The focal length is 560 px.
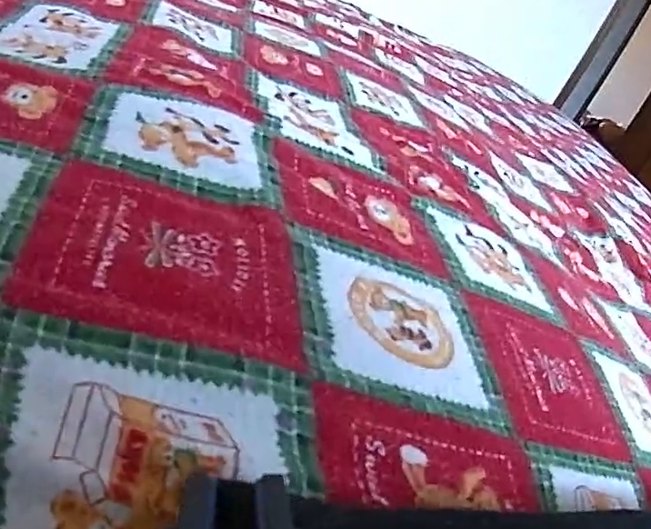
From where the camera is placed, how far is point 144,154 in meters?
0.236

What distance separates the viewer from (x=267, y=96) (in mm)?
392

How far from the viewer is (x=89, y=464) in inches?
4.66

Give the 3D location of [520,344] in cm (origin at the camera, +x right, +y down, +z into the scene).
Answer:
(9.9, 3.7, 26.8)

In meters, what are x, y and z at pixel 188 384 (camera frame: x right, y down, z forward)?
(-0.038, 0.034, 0.151)

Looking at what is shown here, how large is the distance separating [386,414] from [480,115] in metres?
0.727

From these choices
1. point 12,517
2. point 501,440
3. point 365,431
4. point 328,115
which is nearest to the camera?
point 12,517

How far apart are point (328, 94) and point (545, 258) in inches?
8.84

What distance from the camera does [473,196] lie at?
43.3 cm

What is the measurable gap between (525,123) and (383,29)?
0.379 metres

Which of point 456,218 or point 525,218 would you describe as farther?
point 525,218

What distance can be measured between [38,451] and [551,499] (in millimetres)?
182

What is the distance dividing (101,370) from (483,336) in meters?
0.178

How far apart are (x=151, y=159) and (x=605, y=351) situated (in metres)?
0.295

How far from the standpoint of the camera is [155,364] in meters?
0.151

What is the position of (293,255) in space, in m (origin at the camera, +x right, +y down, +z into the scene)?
(-0.013, -0.003, 0.223)

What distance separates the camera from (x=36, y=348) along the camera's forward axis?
0.134 m

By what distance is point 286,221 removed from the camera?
0.802 feet

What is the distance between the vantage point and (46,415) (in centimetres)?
12.2

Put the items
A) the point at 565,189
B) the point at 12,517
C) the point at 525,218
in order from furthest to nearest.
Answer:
the point at 565,189 → the point at 525,218 → the point at 12,517

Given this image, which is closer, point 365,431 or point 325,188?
point 365,431

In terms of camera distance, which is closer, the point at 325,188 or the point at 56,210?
the point at 56,210

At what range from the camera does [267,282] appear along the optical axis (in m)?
0.202
